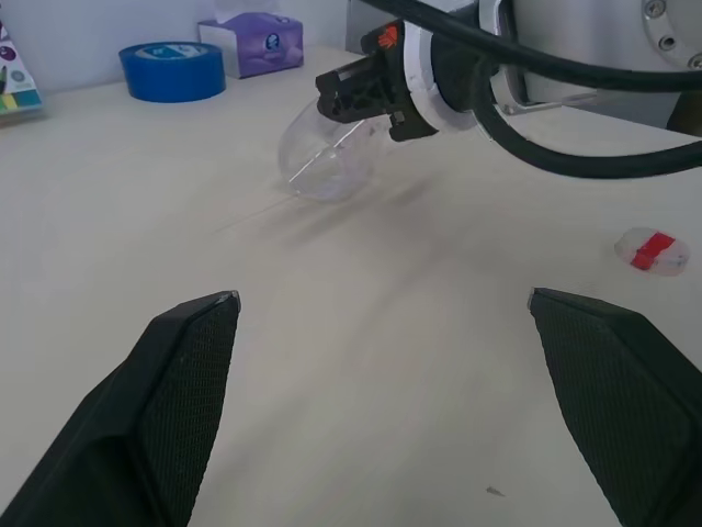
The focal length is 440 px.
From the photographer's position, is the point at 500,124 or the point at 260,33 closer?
the point at 500,124

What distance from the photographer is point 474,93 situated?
0.169 metres

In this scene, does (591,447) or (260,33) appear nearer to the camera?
(591,447)

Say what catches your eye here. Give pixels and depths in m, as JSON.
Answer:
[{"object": "small red-and-white cap", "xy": [653, 248], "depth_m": 0.289}]

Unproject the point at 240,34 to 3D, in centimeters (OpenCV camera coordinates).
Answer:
(-14.4, -30.4, 56.0)

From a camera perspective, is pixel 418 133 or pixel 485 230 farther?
pixel 485 230

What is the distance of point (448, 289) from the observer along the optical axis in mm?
259

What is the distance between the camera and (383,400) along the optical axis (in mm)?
196

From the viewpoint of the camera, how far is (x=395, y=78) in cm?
21.5

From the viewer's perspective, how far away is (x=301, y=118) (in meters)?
0.316

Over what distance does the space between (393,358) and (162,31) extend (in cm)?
57.7

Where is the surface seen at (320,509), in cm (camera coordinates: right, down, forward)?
(-1.1, 8.8, 15.6)

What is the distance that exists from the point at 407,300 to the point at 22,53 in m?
0.525

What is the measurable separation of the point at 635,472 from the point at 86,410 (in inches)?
3.29

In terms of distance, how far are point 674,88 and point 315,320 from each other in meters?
0.177

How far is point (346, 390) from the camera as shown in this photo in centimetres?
19.9

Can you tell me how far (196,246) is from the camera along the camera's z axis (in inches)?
11.11

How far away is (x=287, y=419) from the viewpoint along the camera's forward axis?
0.185 metres
